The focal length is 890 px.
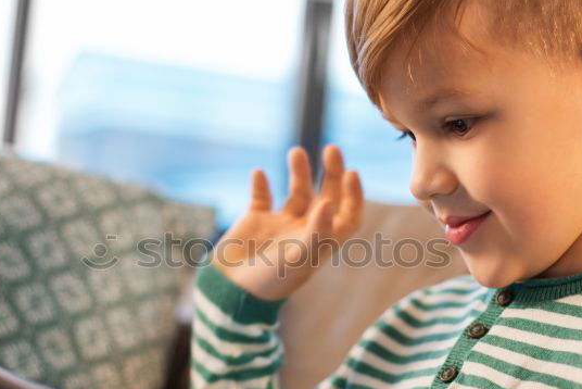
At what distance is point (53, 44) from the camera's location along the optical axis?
348 cm

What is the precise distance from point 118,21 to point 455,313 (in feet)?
9.79

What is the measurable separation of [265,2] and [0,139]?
1.18 meters

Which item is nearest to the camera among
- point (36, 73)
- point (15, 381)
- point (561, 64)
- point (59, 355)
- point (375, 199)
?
point (15, 381)

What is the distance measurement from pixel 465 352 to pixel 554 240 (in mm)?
115

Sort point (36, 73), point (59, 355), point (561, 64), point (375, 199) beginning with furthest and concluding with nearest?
point (36, 73), point (375, 199), point (59, 355), point (561, 64)

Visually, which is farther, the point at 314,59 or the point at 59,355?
the point at 314,59

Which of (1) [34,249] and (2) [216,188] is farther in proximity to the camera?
(2) [216,188]

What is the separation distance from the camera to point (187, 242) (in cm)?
109

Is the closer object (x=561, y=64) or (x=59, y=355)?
(x=561, y=64)

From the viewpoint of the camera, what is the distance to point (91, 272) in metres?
1.01

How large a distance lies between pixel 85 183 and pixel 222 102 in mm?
2810

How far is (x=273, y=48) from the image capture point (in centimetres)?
369

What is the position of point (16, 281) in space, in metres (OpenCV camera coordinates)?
(-0.30, 0.10, 0.97)

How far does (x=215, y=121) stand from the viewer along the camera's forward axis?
153 inches

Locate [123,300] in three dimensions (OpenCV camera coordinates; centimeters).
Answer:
(-19, 12, 101)

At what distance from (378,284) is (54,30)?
2.76 m

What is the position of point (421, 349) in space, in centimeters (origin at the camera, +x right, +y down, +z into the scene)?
(12, 14, 80)

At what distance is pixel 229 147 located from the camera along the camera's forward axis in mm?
3900

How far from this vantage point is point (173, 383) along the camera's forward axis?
3.44 feet

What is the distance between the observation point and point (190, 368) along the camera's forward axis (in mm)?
989

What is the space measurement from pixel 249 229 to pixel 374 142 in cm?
284

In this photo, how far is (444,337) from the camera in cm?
79
